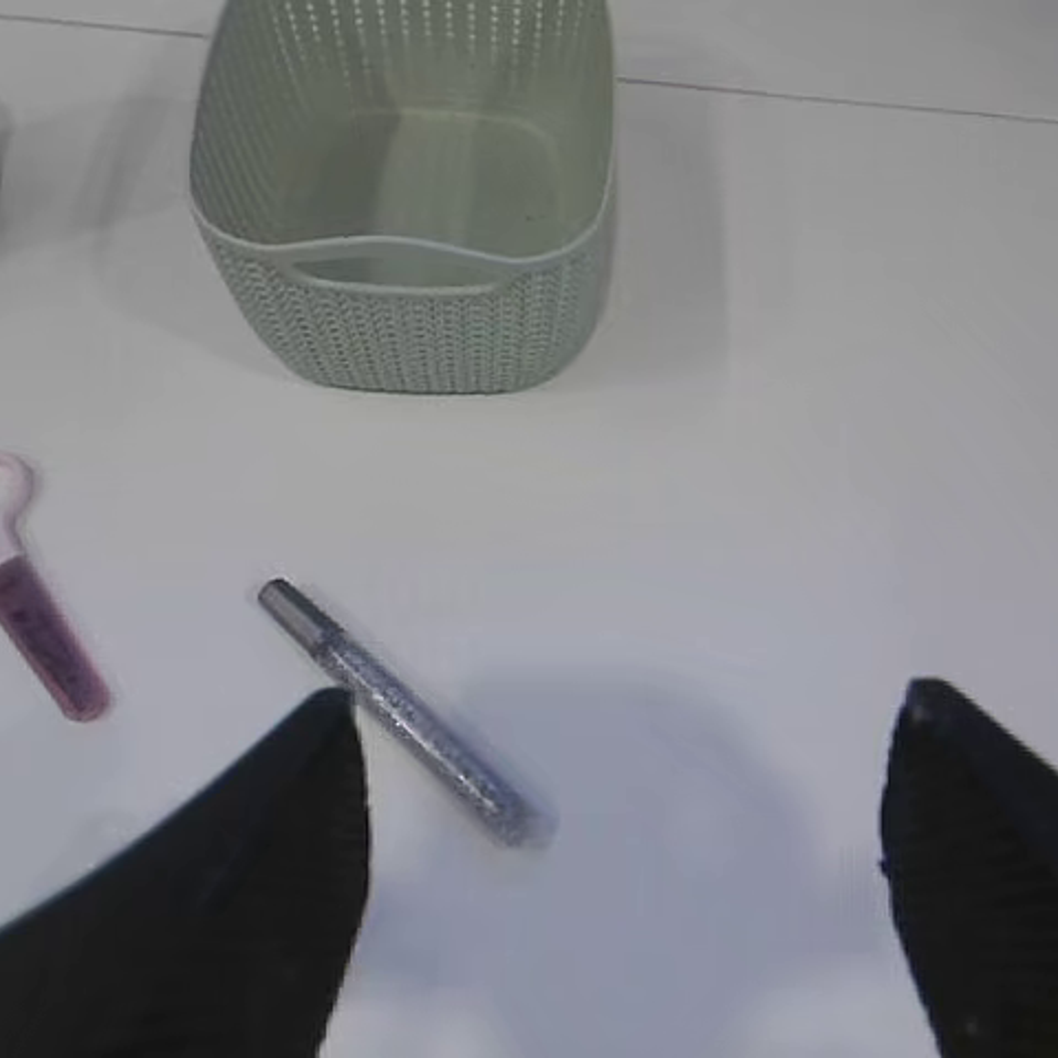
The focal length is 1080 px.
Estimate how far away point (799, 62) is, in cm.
59.9
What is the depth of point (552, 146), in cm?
53.8
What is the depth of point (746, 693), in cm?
39.1
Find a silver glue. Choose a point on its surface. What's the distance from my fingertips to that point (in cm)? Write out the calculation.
Where the fingertips would meet: pixel (619, 715), depth ~ 12.1 cm
Silver glue: pixel (395, 710), depth ~ 36.4 cm
Forward = object depth - fingertip depth = 36.4 - 12.1 = 24.3 cm
Right of the fingertips ~ -7.8 cm
Down from the fingertips ~ 4.9 cm
Total distance = sqrt(forward**2 + right**2 + down**2) = sqrt(24.3**2 + (-7.8)**2 + 4.9**2) = 26.0 cm
